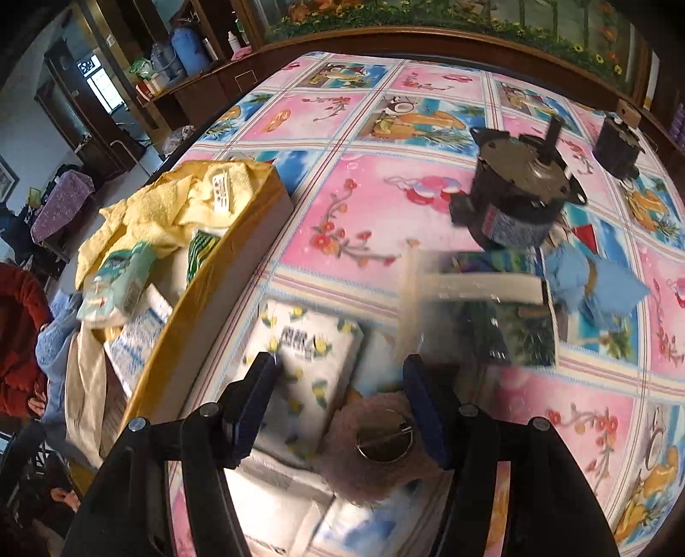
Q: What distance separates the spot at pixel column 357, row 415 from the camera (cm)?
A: 10.4 cm
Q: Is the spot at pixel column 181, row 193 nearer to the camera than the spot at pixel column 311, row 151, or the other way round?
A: the spot at pixel column 181, row 193
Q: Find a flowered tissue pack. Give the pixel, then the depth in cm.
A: column 308, row 363, 11.4 cm
